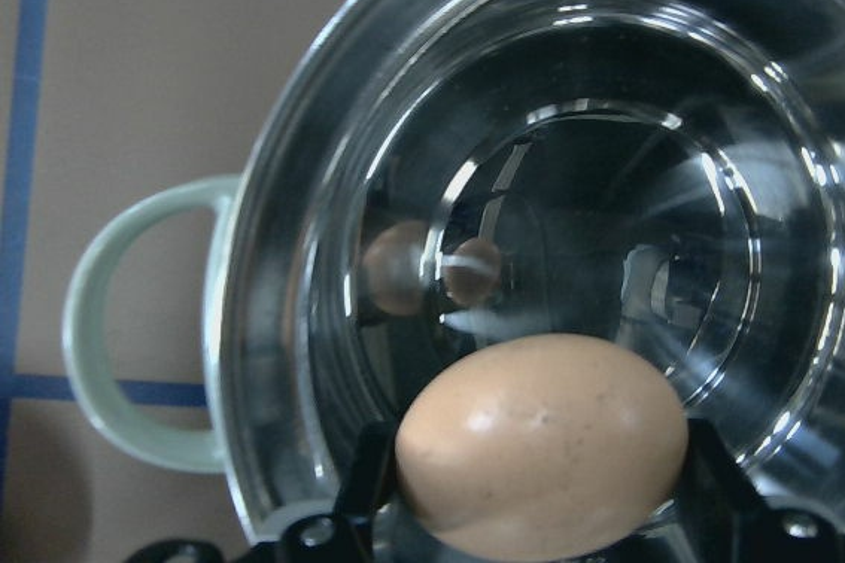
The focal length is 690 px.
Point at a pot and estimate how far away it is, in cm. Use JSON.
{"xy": [653, 75], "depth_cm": 25.7}
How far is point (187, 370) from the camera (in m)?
0.284
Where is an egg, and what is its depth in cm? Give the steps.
Location: (541, 447)
Endpoints: (399, 468), (686, 427)
Size in pixels = sqrt((686 - 399)^2 + (468 - 427)^2) = 290 px
Real size ≈ 6.1 cm
Depth = focal length * real size / size in pixels = 690 * 6.1 / 290 = 14.5 cm
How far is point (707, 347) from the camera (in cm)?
28.0
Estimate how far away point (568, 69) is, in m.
0.252
